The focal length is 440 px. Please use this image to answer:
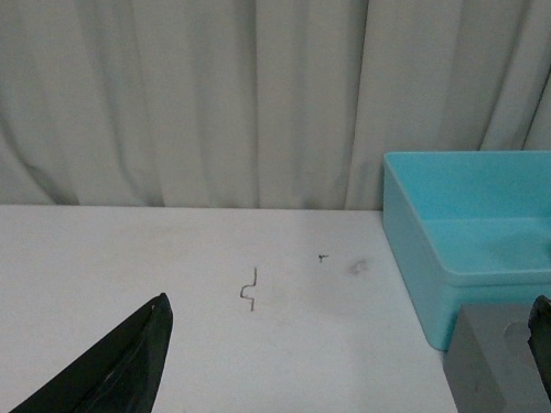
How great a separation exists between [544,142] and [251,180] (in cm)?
38.2

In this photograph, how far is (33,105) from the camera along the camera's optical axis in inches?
21.56

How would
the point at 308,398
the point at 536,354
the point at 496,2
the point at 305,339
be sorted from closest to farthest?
the point at 536,354
the point at 308,398
the point at 305,339
the point at 496,2

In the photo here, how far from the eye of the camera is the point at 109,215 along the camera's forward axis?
2.019ft

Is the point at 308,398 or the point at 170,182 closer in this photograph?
the point at 308,398

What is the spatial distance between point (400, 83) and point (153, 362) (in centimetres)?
46.4

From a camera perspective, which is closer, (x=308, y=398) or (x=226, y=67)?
(x=308, y=398)

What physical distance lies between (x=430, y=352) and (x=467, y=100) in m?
0.304

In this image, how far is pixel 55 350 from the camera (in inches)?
16.44

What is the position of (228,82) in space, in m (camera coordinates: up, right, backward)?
(0.145, -0.054, -0.515)

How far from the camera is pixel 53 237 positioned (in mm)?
572

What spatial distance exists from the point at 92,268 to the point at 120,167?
0.142 metres

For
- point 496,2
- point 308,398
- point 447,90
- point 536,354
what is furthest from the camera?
point 447,90

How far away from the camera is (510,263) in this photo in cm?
50.4

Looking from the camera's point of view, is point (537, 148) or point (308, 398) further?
point (537, 148)

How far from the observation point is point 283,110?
0.522 metres

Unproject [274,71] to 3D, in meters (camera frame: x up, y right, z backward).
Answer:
(0.152, 0.000, -0.494)

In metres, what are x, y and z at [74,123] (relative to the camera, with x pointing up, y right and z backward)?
(0.100, -0.244, -0.547)

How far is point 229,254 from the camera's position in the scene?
1.743 ft

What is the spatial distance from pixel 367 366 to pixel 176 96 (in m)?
0.359

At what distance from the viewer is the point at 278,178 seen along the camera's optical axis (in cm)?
58.6

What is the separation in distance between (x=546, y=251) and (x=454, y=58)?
26.2 centimetres

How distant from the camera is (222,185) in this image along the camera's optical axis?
0.601 m
